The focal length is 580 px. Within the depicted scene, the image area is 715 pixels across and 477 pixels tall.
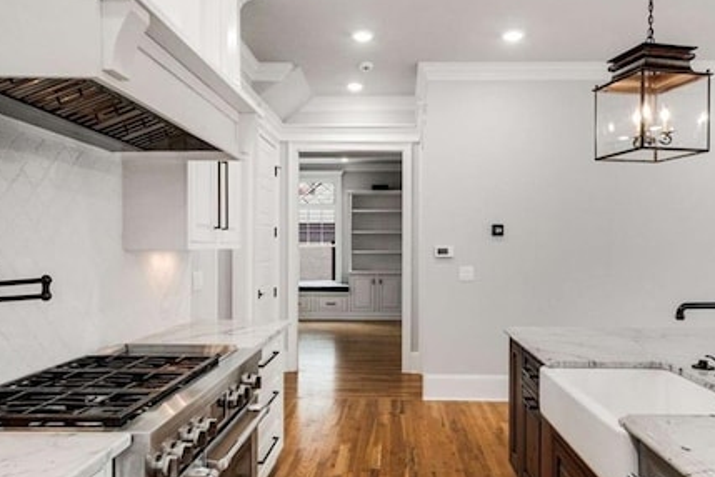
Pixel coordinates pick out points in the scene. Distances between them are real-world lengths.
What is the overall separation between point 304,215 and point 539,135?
6.24 meters

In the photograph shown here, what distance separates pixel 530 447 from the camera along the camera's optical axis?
8.80 feet

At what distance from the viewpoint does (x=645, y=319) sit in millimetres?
4856

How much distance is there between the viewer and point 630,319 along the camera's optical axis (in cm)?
486

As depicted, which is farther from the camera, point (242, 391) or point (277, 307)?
point (277, 307)

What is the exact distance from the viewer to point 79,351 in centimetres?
218

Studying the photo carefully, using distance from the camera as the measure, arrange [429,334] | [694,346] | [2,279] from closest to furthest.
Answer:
[2,279] → [694,346] → [429,334]

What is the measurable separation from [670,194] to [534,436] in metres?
3.19

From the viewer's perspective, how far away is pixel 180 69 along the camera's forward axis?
1707 mm

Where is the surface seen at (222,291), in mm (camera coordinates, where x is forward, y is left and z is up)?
(4483, 1021, -402)

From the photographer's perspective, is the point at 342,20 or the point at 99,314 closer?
the point at 99,314

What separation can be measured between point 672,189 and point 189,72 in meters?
4.43

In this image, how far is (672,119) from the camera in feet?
8.29

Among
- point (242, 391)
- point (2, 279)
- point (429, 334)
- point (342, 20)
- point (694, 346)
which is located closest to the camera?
point (2, 279)

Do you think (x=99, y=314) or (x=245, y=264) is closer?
(x=99, y=314)

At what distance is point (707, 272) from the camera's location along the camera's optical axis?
482cm

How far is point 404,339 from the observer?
604 cm

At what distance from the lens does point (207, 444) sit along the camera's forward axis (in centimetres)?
178

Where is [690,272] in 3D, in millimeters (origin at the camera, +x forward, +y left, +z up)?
(4834, -2861, -293)

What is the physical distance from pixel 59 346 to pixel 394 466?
214cm

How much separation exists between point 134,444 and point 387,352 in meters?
5.98

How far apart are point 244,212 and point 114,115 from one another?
281 cm

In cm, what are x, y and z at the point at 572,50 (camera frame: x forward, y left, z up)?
(454, -170, 148)
